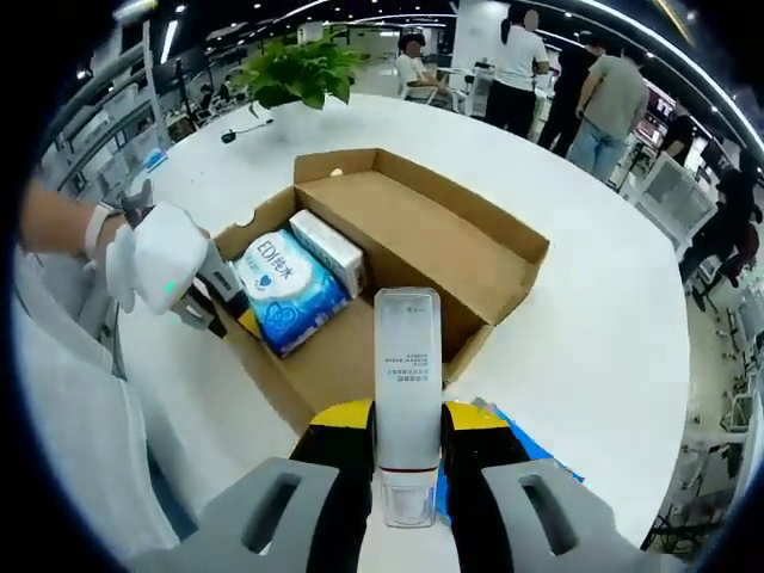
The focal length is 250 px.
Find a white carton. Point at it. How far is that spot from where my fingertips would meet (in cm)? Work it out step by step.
Where the fingertips would meet: pixel (419, 394), depth ≈ 12.8 cm
White carton: pixel (328, 251), depth ≈ 25.9 cm
Forward = object depth - fingertip depth = 25.9 - 12.8 = 13.1 cm
Right of the fingertips ≈ -8.5 cm
Down from the fingertips ≈ -9.8 cm
Straight-line distance = √(forward² + right² + down²) = √(13.1² + (-8.5)² + (-9.8)²) = 18.4 cm
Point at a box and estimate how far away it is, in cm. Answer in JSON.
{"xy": [472, 257], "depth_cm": 25.5}
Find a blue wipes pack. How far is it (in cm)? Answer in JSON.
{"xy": [284, 293], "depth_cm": 23.4}
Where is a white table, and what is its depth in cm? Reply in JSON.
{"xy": [597, 322], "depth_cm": 29.0}
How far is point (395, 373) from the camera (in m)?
0.102
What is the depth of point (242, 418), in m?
0.215
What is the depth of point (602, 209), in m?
0.471
